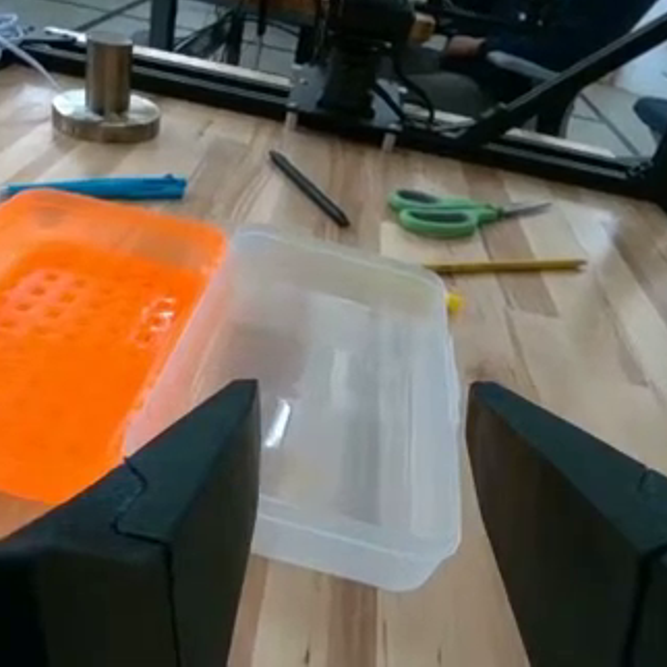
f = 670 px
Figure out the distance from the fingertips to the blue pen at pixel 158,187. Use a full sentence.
The blue pen at pixel 158,187 is located 437 millimetres from the end effector's fingertips.

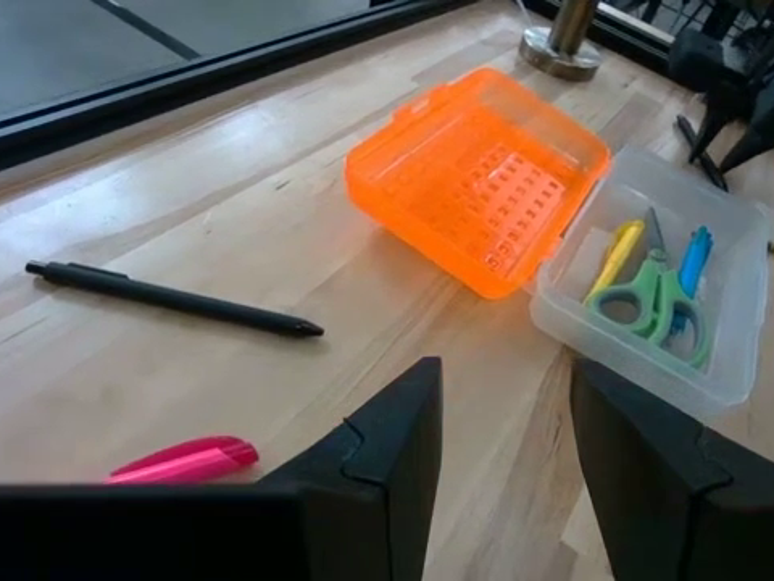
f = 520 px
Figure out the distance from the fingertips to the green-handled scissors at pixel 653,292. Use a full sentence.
The green-handled scissors at pixel 653,292 is located 255 millimetres from the end effector's fingertips.

